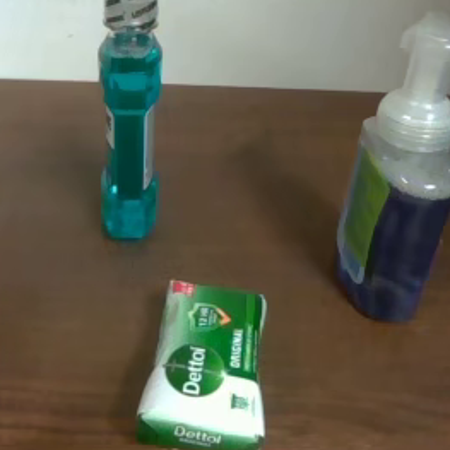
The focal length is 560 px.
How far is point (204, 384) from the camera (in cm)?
25.2
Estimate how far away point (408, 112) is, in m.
0.298
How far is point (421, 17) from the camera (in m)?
0.608
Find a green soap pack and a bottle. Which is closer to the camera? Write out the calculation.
Green soap pack: at (201, 408), depth ≈ 24.3 cm
Bottle: at (406, 178), depth ≈ 29.4 cm
Compare the depths: 24.3 < 29.4
Closer to the camera: green soap pack
